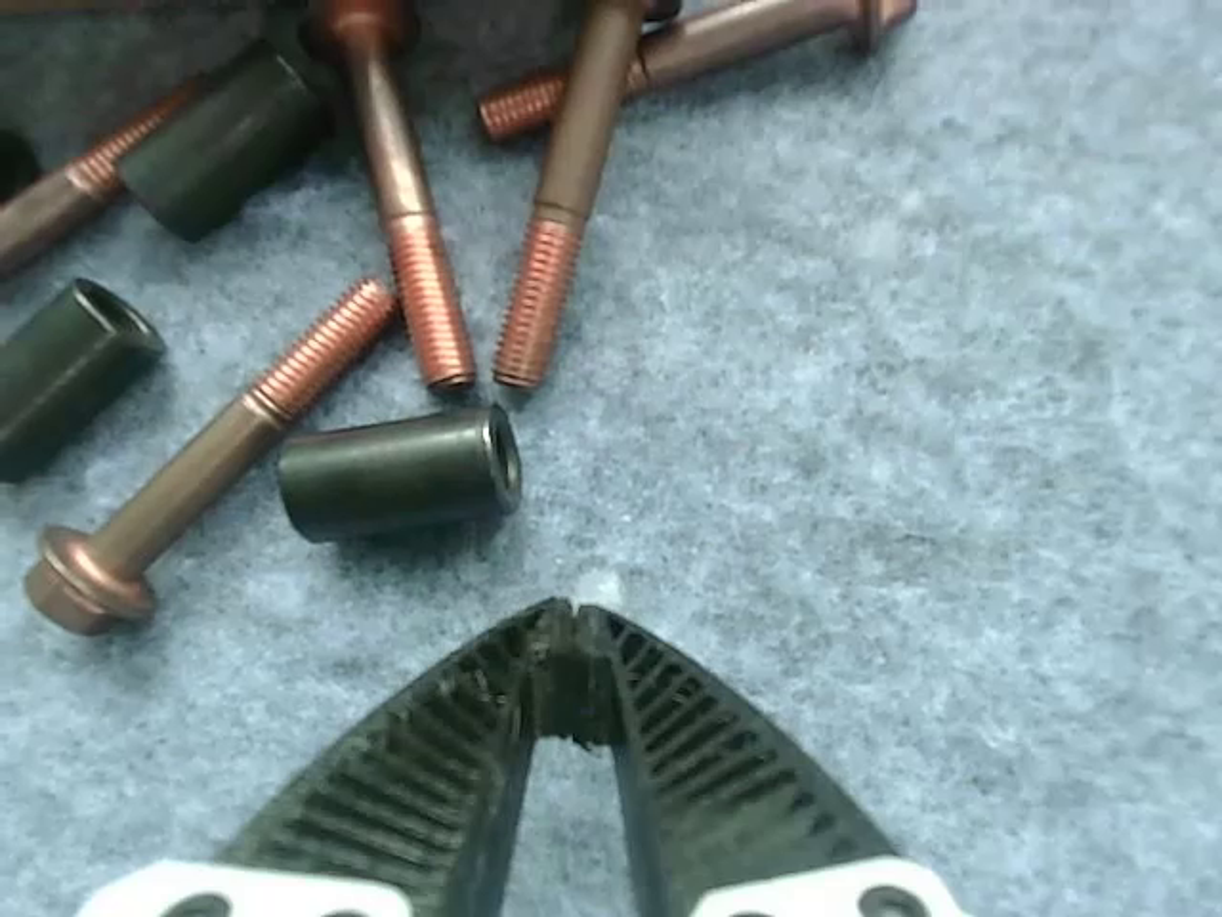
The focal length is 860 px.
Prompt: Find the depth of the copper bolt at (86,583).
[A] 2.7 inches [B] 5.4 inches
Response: B

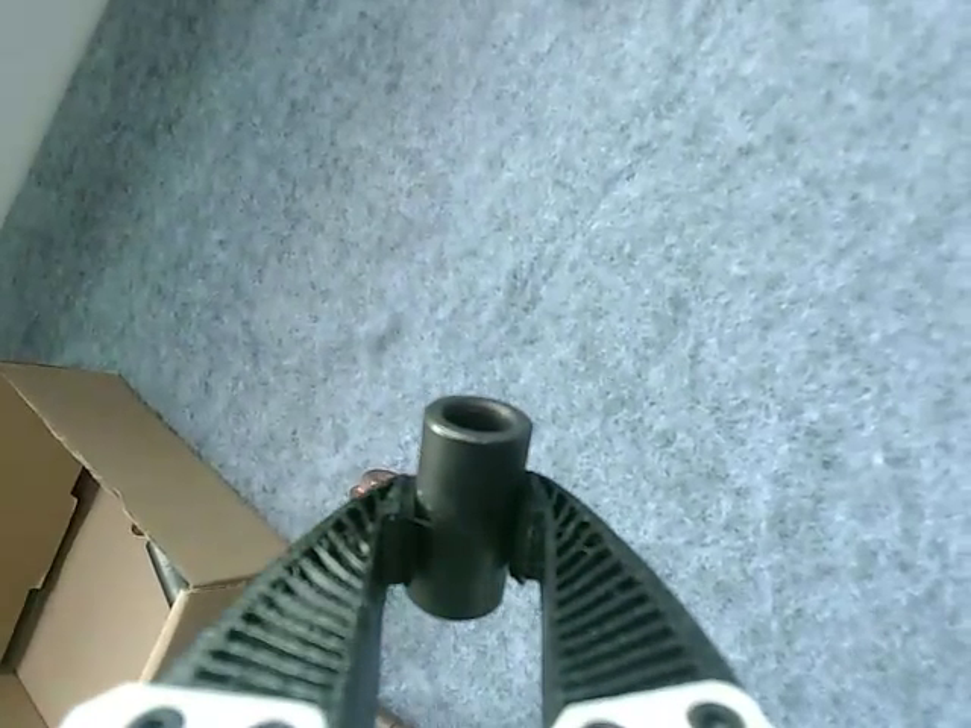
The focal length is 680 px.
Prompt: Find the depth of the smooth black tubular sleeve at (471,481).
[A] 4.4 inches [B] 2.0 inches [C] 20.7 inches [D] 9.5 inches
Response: A

